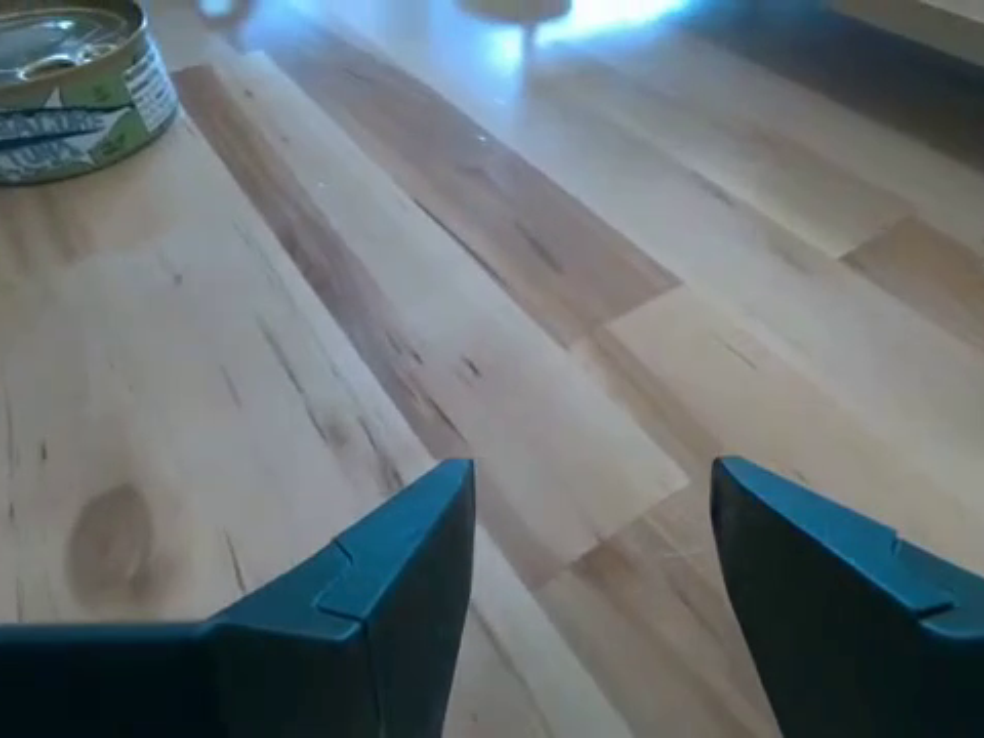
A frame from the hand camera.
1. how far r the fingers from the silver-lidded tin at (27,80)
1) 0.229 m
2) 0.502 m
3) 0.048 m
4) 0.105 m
1
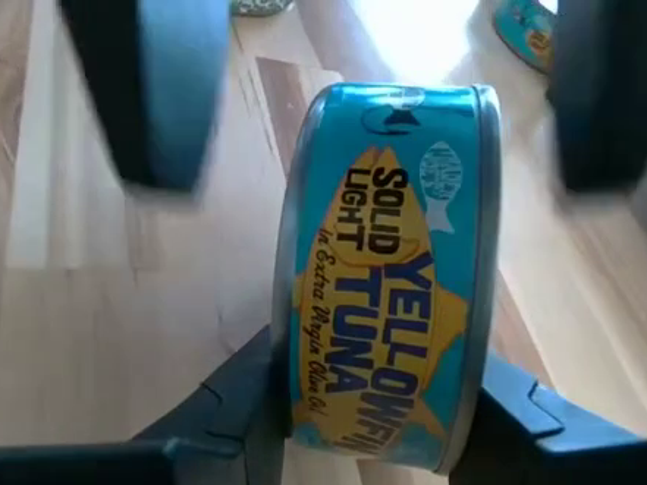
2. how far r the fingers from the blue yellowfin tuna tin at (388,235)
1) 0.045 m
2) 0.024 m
1
